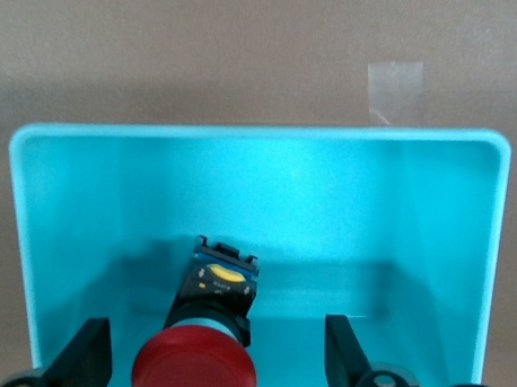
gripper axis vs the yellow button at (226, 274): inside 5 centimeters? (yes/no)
Yes
